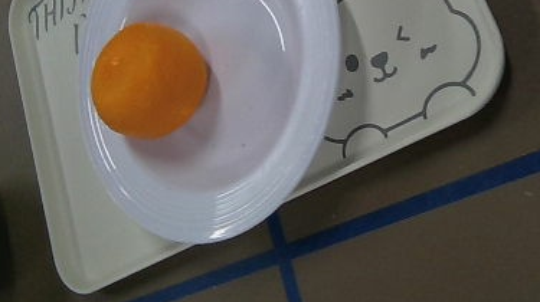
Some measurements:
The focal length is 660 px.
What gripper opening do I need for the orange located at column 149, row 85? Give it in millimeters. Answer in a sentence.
The width across the orange located at column 149, row 85 works out to 76 mm.
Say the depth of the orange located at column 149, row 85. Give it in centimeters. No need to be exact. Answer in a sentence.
The distance between the lens and the orange located at column 149, row 85 is 42 cm.
